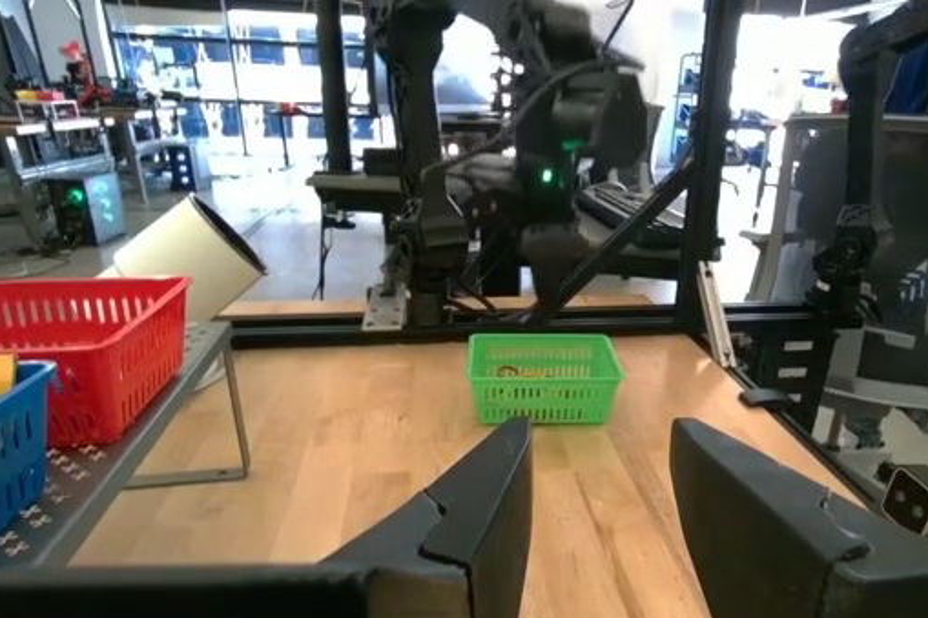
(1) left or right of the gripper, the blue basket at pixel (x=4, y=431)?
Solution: left
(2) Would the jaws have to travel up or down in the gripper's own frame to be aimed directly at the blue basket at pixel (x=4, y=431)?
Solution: down
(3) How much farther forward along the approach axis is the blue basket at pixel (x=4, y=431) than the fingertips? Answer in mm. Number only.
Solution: 108
